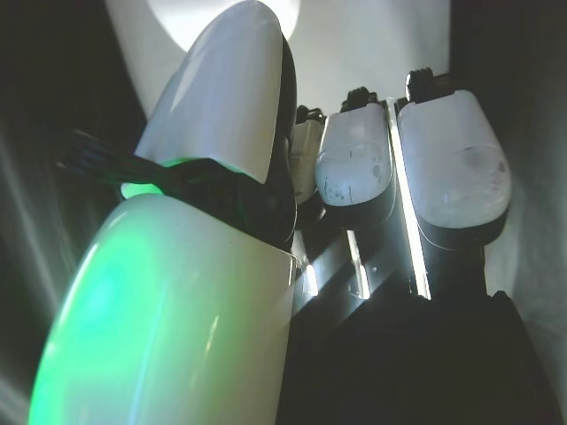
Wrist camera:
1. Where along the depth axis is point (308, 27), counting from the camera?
49.3 cm.
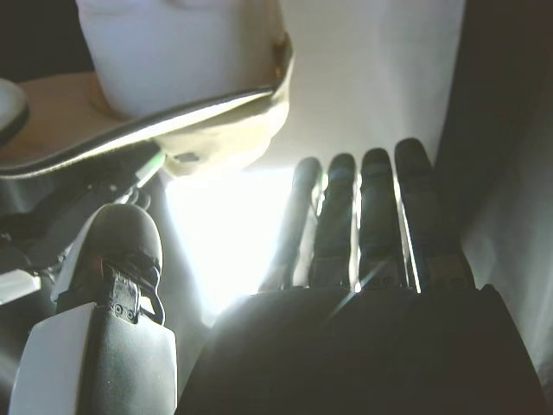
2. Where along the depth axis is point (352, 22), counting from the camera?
39.7 cm.
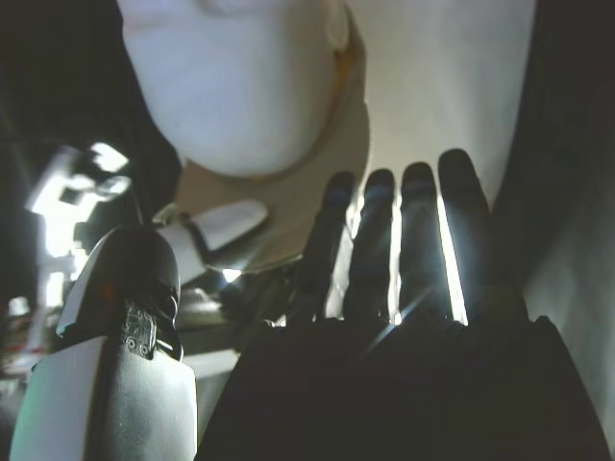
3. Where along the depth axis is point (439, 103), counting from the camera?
45.6 cm.
